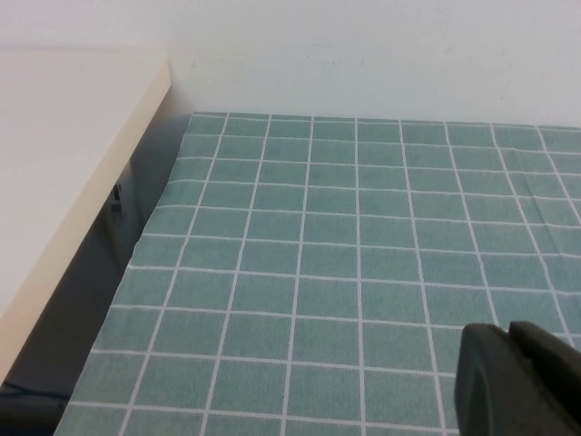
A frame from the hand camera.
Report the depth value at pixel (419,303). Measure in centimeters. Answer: 40.2 cm
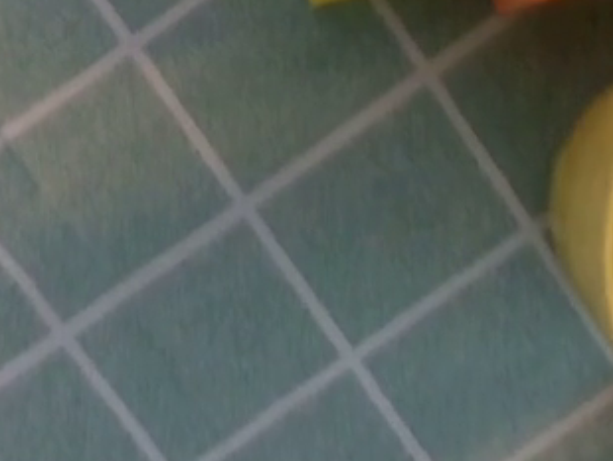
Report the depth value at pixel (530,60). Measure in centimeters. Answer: 25.8 cm
